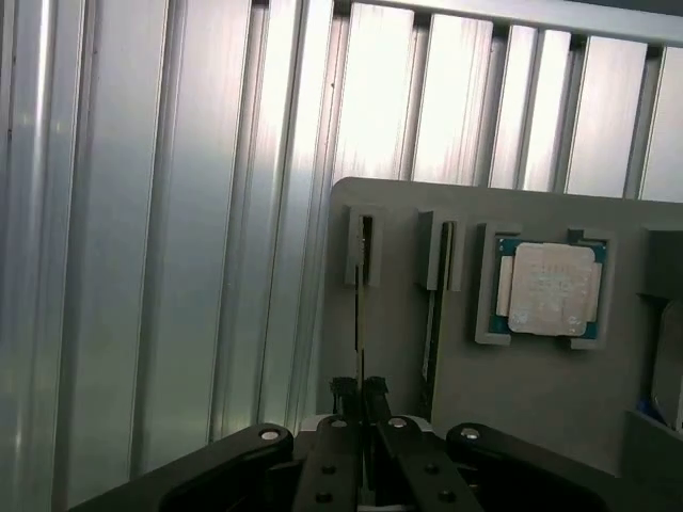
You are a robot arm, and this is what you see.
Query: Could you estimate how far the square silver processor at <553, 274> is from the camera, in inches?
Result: The depth is 7.7 inches.
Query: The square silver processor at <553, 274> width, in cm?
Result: My estimate is 4.0 centimetres.
